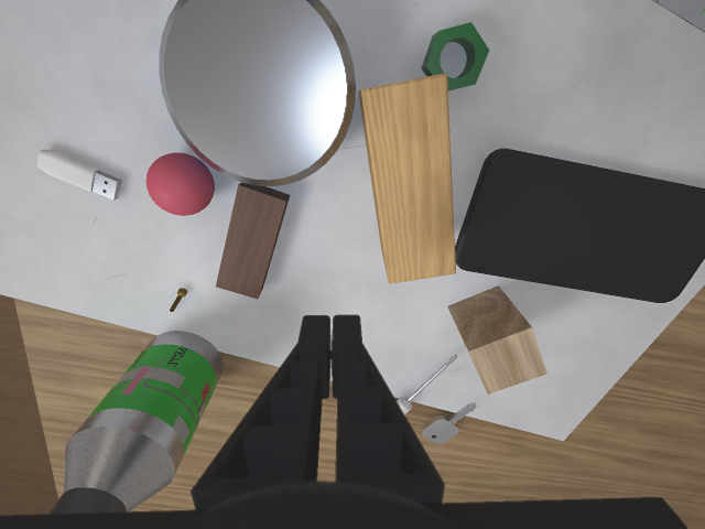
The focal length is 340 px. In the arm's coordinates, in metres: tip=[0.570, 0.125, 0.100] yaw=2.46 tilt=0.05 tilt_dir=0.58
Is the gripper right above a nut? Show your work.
Nut: pixel (470, 49)
Going straight down, the gripper lands at: (339, 239)
Error right in the image ≈ 0.065 m
Error up in the image ≈ 0.101 m
Image right, in the arm's axes = (cos(yaw), sin(yaw)) = (cos(2.46), sin(2.46)) = (-0.777, 0.630)
Image up, in the arm's axes = (-sin(yaw), cos(yaw)) = (-0.630, -0.777)
Move = error right × image right + error up × image up = 0.065 × (-0.777, 0.630) + 0.101 × (-0.630, -0.777) = (-0.114, -0.038) m
Target = tip + move = (0.570, 0.125) + (-0.114, -0.038) = (0.456, 0.087) m
Distance to move = √((-0.114)² + (-0.038)²) = 0.120 m
Lined up (within 0.02 m)? 0.120 ≥ 0.02, so no
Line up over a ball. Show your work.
Ball: pixel (180, 184)
Going straight down, the gripper lands at: (339, 239)
Error right in the image ≈ -0.076 m
Error up in the image ≈ 0.041 m
Image right, in the arm's axes = (cos(yaw), sin(yaw)) = (cos(2.46), sin(2.46)) = (-0.777, 0.630)
Image up, in the arm's axes = (-sin(yaw), cos(yaw)) = (-0.630, -0.777)
Move = error right × image right + error up × image up = -0.076 × (-0.777, 0.630) + 0.041 × (-0.630, -0.777) = (0.033, -0.080) m
Target = tip + move = (0.570, 0.125) + (0.033, -0.080) = (0.603, 0.045) m
Distance to move = √(0.033² + (-0.080)²) = 0.087 m
Lined up before the move (within 0.02 m)? 0.087 ≥ 0.02, so no
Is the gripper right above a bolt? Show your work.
Bolt: pixel (181, 294)
Going straight down, the gripper lands at: (339, 239)
Error right in the image ≈ -0.103 m
Error up in the image ≈ -0.035 m
Image right, in the arm's axes = (cos(yaw), sin(yaw)) = (cos(2.46), sin(2.46)) = (-0.777, 0.630)
Image up, in the arm's axes = (-sin(yaw), cos(yaw)) = (-0.630, -0.777)
Move = error right × image right + error up × image up = -0.103 × (-0.777, 0.630) + (-0.035) × (-0.630, -0.777) = (0.102, -0.038) m
Target = tip + move = (0.570, 0.125) + (0.102, -0.038) = (0.672, 0.087) m
Distance to move = √(0.102² + (-0.038)²) = 0.109 m
Lined up (within 0.02 m)? 0.109 ≥ 0.02, so no
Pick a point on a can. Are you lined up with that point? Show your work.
Can: pixel (258, 86)
Going straight down, the gripper lands at: (339, 239)
Error right in the image ≈ -0.032 m
Error up in the image ≈ 0.084 m
Image right, in the arm's axes = (cos(yaw), sin(yaw)) = (cos(2.46), sin(2.46)) = (-0.777, 0.630)
Image up, in the arm's axes = (-sin(yaw), cos(yaw)) = (-0.630, -0.777)
Move = error right × image right + error up × image up = -0.032 × (-0.777, 0.630) + 0.084 × (-0.630, -0.777) = (-0.028, -0.085) m
Target = tip + move = (0.570, 0.125) + (-0.028, -0.085) = (0.542, 0.040) m
Distance to move = √((-0.028)² + (-0.085)²) = 0.089 m
Lined up (within 0.02 m)? 0.089 ≥ 0.02, so no
